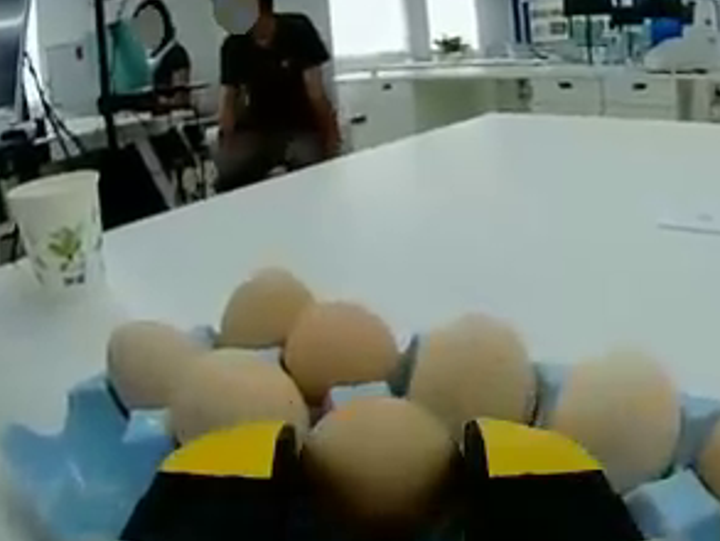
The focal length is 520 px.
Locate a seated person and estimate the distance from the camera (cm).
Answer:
[266,79], 189.1 cm

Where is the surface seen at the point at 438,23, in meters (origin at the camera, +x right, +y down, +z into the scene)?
(0.851, -2.654, 5.116)

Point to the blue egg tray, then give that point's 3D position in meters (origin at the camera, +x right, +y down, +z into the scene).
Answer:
[77, 465], at (-0.100, 0.074, 0.158)

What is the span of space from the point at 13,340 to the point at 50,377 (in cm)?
6.6

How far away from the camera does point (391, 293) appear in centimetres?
31.4

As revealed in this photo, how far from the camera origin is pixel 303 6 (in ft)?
13.350

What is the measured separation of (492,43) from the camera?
521.7 cm

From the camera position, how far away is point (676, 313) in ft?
0.803

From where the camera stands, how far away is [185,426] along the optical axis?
5.61 inches

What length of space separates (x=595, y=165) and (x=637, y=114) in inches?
81.70

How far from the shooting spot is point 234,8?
69.55 inches

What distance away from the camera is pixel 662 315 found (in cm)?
24.5

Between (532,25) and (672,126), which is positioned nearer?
(672,126)

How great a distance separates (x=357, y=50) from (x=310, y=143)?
11.910ft

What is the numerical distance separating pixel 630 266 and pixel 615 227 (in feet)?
0.255

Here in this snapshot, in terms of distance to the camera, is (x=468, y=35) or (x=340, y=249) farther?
(x=468, y=35)

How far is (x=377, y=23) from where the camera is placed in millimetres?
5173

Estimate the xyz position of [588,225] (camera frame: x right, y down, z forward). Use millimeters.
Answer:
(181, -32, 383)

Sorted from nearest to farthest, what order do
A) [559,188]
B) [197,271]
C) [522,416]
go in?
[522,416], [197,271], [559,188]
